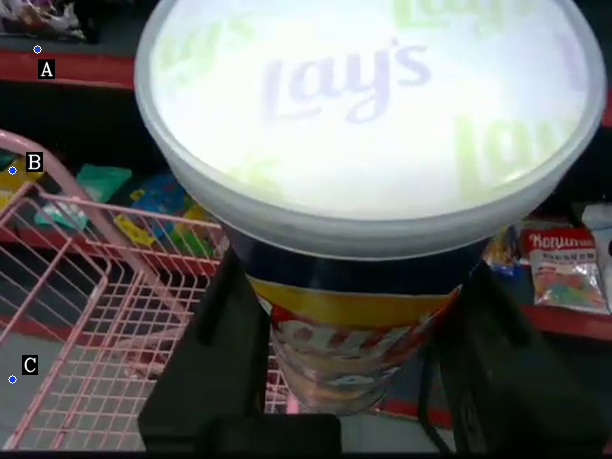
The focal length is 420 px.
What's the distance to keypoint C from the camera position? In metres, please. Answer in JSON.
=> {"result_m": 1.298}
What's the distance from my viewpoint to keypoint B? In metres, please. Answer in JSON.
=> {"result_m": 1.078}
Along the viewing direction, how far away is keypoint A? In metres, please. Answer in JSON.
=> {"result_m": 0.633}
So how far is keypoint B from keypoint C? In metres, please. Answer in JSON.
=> {"result_m": 0.676}
